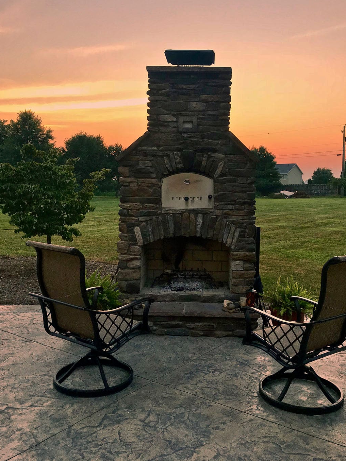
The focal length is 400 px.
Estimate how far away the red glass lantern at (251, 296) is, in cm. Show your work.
Edge pixels: (252, 288), (250, 306)
Physical size ≈ 26.6 cm
Apparent size = √((252 − 250)² + (306 − 288)²) = 18 px
Depth = focal length × physical size / apparent size = 400 × 26.6 / 18 = 591.1 cm
